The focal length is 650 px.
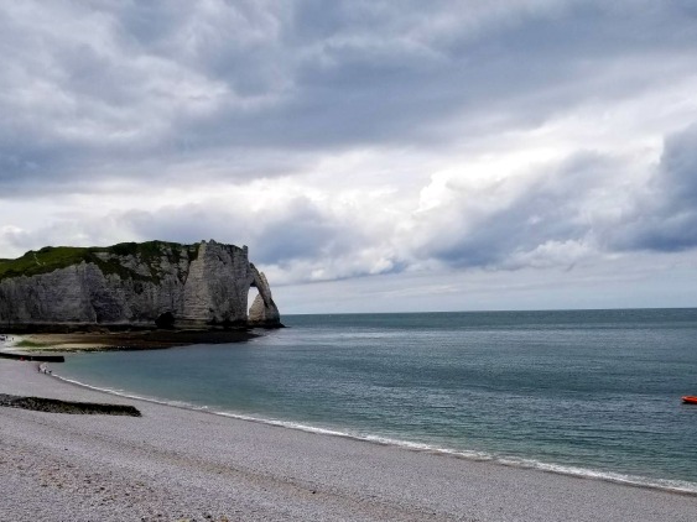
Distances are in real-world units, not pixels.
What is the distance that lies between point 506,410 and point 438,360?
3855 centimetres

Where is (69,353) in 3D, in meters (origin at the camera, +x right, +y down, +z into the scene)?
(-33.26, 11.07, 77.99)

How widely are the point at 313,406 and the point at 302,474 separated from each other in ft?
64.3

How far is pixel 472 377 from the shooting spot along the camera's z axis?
57216 mm

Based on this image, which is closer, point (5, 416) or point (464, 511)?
point (464, 511)

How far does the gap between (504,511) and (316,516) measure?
18.0ft

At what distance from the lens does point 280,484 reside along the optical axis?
64.1 ft

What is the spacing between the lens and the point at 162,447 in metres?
24.7

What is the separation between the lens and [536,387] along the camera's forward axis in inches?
1963

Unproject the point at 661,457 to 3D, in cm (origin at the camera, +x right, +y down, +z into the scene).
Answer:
(1304, 818, 2679)

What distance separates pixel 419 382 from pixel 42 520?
42383 millimetres

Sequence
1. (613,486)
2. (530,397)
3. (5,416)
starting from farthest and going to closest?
(530,397), (5,416), (613,486)

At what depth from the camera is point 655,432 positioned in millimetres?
32026

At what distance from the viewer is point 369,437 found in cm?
3069

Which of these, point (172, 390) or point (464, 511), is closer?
point (464, 511)

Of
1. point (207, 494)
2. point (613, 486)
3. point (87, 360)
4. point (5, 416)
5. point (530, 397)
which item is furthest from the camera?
point (87, 360)

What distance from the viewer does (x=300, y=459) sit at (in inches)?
953

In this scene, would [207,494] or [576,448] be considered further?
[576,448]

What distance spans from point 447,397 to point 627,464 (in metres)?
19.7

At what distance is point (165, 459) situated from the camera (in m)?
22.2

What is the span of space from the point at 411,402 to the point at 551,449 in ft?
50.0

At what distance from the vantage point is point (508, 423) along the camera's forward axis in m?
34.4

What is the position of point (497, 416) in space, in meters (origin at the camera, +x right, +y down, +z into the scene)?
(8.45, 8.85, 36.75)
